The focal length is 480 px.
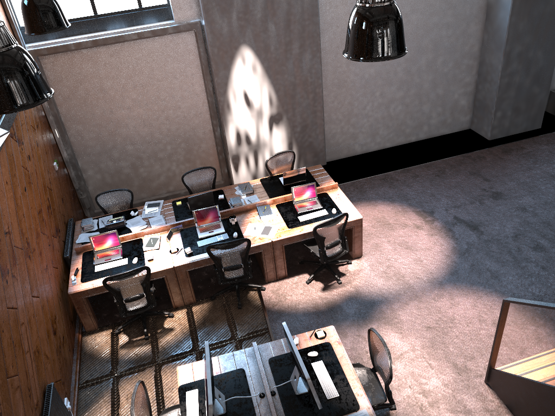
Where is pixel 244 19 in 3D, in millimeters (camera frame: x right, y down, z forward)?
(-531, -3008, 7655)

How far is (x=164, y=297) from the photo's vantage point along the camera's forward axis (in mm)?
7016

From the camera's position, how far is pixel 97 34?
24.5 ft

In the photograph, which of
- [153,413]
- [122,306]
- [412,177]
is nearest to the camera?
[153,413]

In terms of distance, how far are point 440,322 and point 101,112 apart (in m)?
6.22

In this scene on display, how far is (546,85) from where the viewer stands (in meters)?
9.68

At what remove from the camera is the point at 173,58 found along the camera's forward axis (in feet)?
26.2

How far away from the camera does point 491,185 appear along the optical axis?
8.57 metres

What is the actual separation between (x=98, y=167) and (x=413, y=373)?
6.23m

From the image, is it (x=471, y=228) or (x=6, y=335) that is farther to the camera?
(x=471, y=228)

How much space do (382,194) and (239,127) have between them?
284cm

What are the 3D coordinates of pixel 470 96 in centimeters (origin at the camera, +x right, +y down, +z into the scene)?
(405, -235, 1007)

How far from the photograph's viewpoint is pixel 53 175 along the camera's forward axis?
7.35m

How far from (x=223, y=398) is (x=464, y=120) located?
8.24 meters

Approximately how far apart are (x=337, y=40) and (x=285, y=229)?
3.87 metres

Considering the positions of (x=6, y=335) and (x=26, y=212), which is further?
(x=26, y=212)

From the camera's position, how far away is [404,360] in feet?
18.7

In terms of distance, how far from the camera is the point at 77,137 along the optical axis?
821 cm

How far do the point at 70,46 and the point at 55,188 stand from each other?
2203 mm

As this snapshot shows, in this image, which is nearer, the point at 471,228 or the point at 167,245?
the point at 167,245

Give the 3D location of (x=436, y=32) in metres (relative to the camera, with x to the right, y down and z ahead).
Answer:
(3.01, -3.33, 9.09)

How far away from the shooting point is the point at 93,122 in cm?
815

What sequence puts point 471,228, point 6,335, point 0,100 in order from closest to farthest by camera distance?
point 0,100
point 6,335
point 471,228
